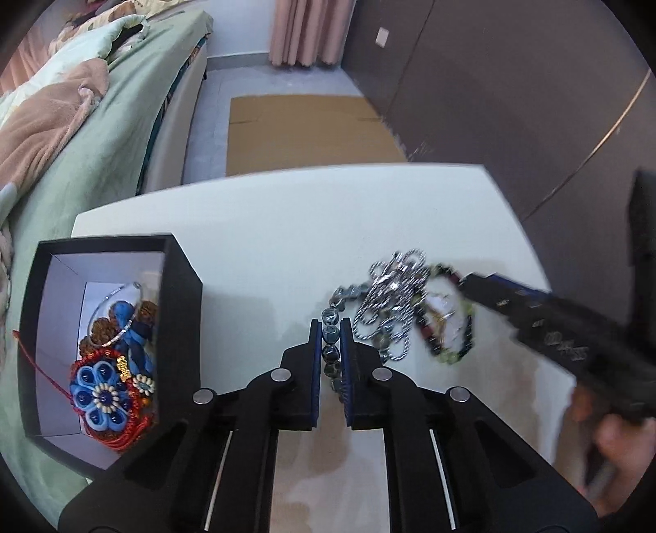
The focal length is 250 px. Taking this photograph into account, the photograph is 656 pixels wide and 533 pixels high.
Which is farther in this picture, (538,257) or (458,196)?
(538,257)

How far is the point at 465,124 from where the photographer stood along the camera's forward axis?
0.60 metres

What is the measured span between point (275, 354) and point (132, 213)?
15.7 centimetres

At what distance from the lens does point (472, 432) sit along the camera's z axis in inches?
1.79

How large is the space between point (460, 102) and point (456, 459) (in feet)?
2.85

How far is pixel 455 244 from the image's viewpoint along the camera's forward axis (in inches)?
7.65

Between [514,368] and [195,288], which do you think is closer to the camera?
[195,288]

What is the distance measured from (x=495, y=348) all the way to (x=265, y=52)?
5.606 ft

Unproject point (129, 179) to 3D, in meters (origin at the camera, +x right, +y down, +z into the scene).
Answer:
(-0.292, -0.123, 0.270)

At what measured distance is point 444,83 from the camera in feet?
2.04

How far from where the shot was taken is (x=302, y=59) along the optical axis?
1099mm

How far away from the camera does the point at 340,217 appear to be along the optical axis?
185mm

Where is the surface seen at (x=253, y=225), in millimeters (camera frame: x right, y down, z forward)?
(-52, -26, 169)

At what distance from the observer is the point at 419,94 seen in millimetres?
753

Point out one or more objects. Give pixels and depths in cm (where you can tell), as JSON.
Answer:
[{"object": "worktop", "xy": [287, 230], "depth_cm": 17.3}, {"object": "grey bracelet", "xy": [330, 347]}]

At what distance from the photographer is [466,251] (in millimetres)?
193

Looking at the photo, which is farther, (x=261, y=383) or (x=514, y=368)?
(x=514, y=368)

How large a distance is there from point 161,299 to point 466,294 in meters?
0.17
